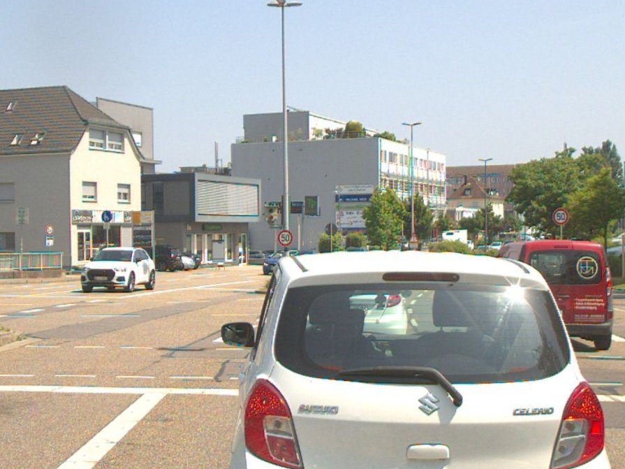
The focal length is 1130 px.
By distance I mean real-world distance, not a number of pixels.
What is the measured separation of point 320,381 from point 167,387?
339 inches

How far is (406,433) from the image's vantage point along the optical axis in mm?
4328

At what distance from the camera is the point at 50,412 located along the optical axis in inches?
426

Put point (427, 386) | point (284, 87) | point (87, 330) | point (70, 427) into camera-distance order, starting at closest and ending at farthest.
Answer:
point (427, 386) → point (70, 427) → point (87, 330) → point (284, 87)

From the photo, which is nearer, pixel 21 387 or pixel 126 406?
pixel 126 406

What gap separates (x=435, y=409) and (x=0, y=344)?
14.7 m

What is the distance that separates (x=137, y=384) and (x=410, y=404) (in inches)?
361

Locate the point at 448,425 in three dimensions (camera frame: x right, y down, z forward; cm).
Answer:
(52, 70, 435)

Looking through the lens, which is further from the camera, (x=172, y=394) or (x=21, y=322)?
(x=21, y=322)

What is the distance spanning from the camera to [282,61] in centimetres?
4193

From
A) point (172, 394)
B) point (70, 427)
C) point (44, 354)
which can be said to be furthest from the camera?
point (44, 354)

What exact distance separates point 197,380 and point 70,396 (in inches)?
80.3

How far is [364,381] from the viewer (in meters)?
4.41

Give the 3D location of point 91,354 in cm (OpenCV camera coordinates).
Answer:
(-330, 171, 1665)

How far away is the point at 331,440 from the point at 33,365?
11.5m

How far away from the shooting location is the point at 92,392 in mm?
12378

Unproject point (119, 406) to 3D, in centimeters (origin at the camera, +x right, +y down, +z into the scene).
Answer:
(-194, 165, 1126)

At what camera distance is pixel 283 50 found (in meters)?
42.1

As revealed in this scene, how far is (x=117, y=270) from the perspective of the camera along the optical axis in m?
40.7

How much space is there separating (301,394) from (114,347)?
1391 centimetres

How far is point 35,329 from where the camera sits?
847 inches

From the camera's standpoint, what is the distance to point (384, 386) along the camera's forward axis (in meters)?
4.38

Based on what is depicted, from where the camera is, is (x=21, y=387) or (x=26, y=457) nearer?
(x=26, y=457)
